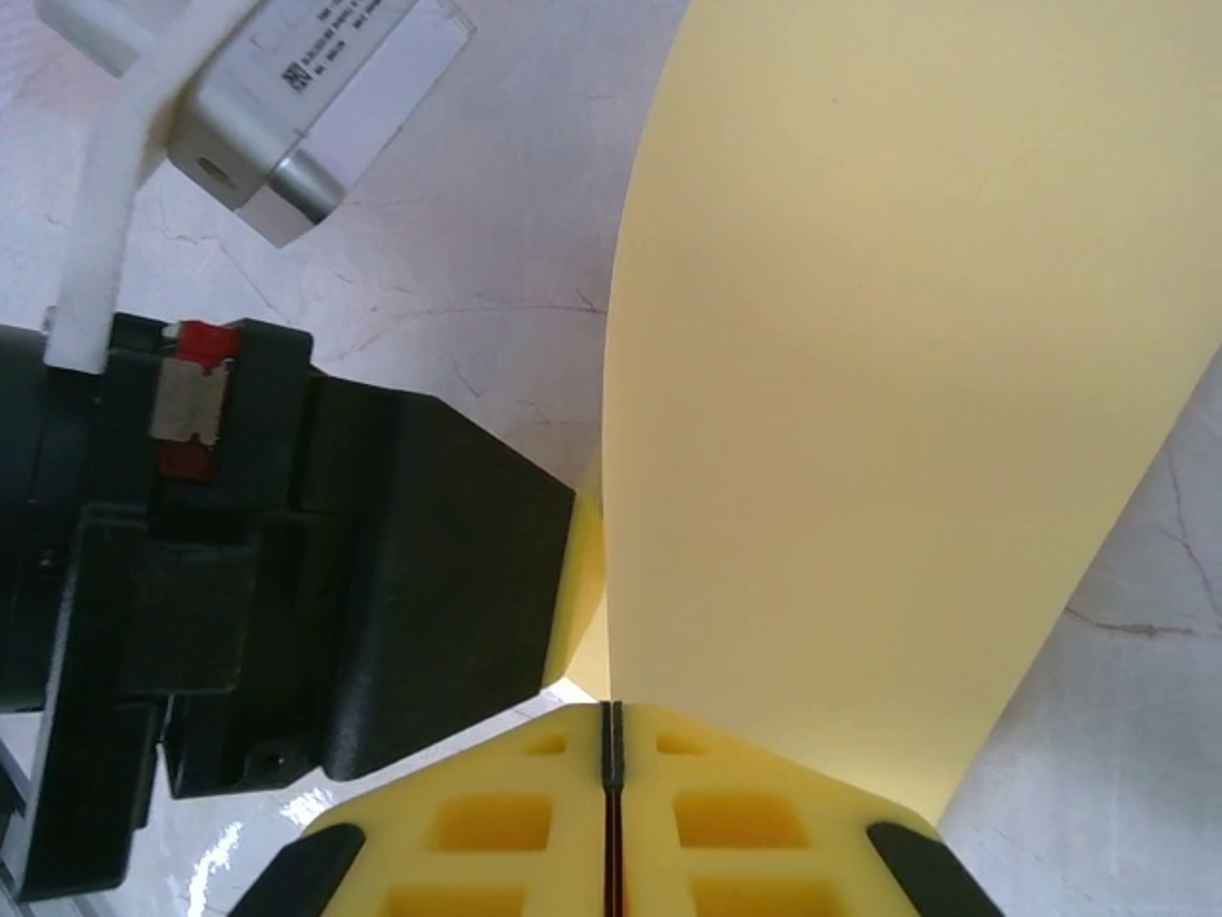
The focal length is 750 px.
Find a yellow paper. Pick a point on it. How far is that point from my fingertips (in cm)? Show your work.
Where the fingertips would meet: at (613, 744), depth ~ 9.3 cm
Yellow paper: at (913, 333), depth ~ 14.2 cm
Ahead = object depth - fingertip depth = 14.2 - 9.3 = 4.9 cm
Right of the fingertips ~ 5.8 cm
Down from the fingertips ~ -5.9 cm
Total distance = sqrt(ahead**2 + right**2 + down**2) = sqrt(4.9**2 + 5.8**2 + (-5.9)**2) = 9.6 cm
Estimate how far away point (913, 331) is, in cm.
14.2
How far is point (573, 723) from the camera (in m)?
0.083
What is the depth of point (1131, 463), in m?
0.123
